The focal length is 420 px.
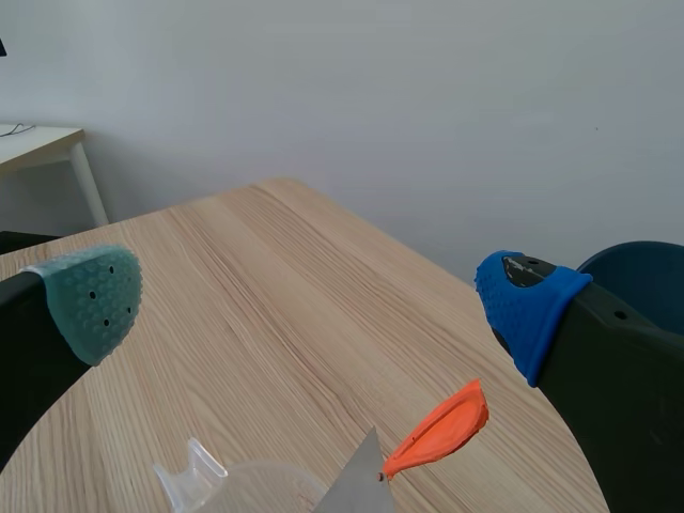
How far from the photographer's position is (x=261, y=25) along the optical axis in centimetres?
81.4

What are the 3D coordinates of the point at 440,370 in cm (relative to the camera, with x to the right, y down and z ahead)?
(8.6, 10.9, 39.2)

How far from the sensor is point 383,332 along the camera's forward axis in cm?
43.3

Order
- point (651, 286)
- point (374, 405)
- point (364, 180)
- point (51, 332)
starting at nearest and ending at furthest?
1. point (51, 332)
2. point (374, 405)
3. point (651, 286)
4. point (364, 180)

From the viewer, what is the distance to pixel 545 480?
12.04 inches

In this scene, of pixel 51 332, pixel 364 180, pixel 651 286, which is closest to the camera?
pixel 51 332

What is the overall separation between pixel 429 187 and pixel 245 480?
29.34 inches

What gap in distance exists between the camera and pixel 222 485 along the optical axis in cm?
30.4

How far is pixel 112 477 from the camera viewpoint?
0.308 meters

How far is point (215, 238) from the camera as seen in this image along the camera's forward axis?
585 mm

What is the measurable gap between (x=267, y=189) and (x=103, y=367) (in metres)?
0.401

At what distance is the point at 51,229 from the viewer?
3.732 feet

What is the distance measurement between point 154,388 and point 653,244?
0.532 m

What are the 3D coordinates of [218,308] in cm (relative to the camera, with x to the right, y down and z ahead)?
(-14.5, 6.0, 46.5)

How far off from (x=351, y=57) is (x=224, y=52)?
0.865ft

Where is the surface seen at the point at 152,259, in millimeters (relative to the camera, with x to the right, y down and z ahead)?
(-257, 6, 544)

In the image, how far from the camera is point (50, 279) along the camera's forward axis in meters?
0.081

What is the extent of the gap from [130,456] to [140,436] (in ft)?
0.056

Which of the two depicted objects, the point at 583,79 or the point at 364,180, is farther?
the point at 364,180

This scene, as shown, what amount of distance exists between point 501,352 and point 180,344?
1.054 feet

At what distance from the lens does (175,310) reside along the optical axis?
0.462m

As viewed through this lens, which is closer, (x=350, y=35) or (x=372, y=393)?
(x=372, y=393)

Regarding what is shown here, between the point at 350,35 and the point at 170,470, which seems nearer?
the point at 170,470
